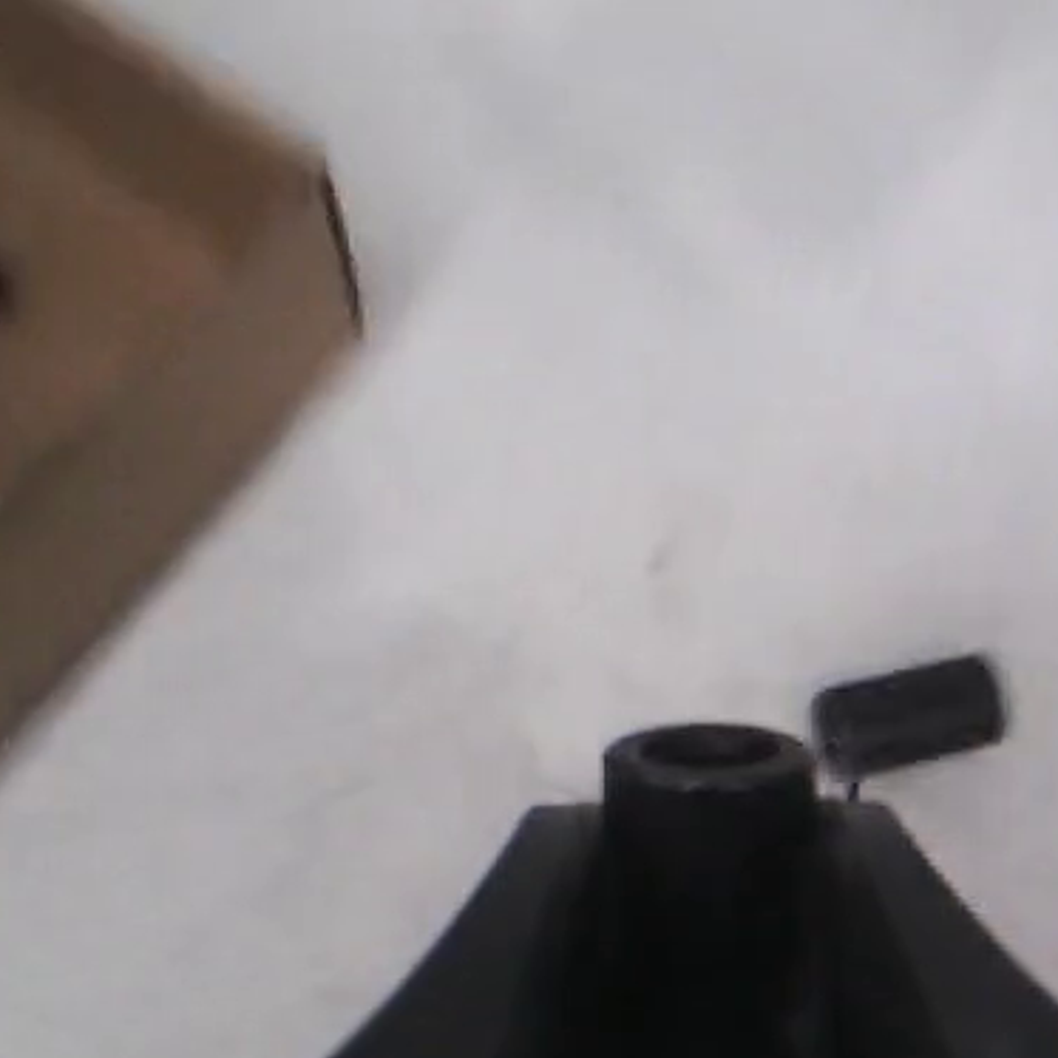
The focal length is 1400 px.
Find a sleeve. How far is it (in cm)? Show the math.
Pixel: (707, 991)
Endpoints: (605, 958), (812, 958)
Size in the image = 812 - 605 = 207 px
True size ≈ 1.6 cm
Distance from the camera = focal length · true size / size in the image = 1400 · 1.6 / 207 = 10.8 cm
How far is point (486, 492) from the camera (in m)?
0.324
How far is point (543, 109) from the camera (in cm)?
38.9
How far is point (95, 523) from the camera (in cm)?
27.2
